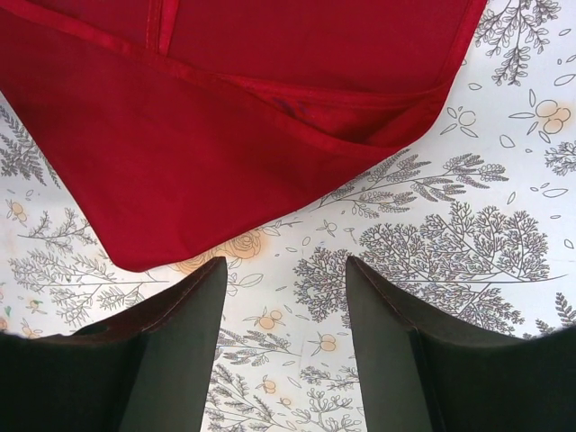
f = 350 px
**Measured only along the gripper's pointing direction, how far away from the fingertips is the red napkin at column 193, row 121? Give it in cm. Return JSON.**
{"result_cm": 11}

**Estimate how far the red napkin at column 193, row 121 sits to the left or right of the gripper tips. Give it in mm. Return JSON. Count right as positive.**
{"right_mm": -58}

